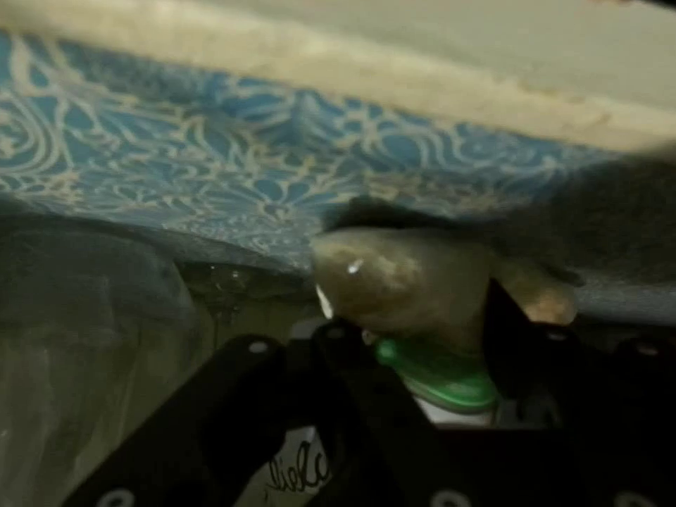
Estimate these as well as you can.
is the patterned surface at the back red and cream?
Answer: No, it's blue and cream.
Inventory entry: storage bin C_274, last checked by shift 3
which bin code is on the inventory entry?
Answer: C_274
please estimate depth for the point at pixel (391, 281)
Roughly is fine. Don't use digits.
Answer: Thirteen centimetres
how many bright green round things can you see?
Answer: One
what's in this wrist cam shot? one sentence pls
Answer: A dim close-up of black gripper parts in front of a pale, glossy lump above something round and green, with a blue and cream patterned surface behind and clear plastic-looking material at left.
